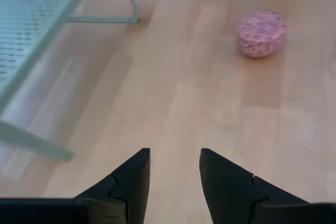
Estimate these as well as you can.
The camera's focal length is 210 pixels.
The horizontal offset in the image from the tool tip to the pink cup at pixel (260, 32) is 0.134 metres to the right.
